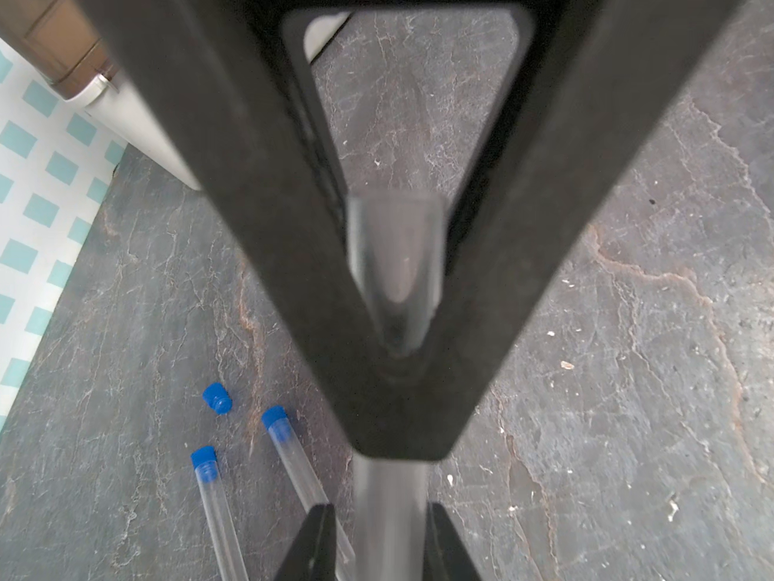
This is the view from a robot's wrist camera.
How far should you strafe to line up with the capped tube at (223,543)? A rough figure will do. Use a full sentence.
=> The left-right offset of the capped tube at (223,543) with respect to the end effector is 10 centimeters left.
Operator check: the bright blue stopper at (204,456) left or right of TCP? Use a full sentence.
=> In the photo, the bright blue stopper at (204,456) is found to the left of the gripper.
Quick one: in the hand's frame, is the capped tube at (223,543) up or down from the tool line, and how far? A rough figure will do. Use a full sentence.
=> The TCP, moving up or down in the tool frame to center on the capped tube at (223,543), needs to go 17 centimeters down.
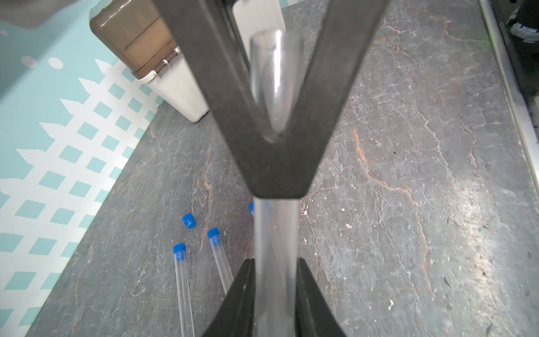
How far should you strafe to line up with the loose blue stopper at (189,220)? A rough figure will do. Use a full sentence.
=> The left-right offset of the loose blue stopper at (189,220) with respect to the end effector is 14 centimeters left.
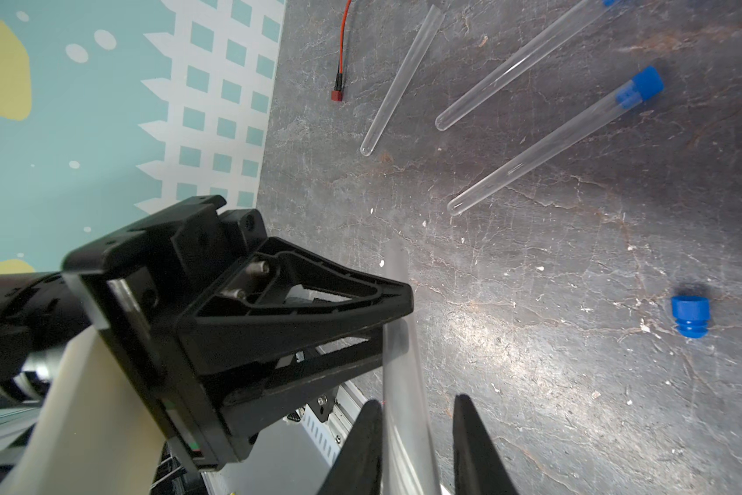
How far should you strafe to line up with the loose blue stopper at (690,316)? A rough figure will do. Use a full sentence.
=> The left-right offset of the loose blue stopper at (690,316) with respect to the end effector is 15 centimeters right.
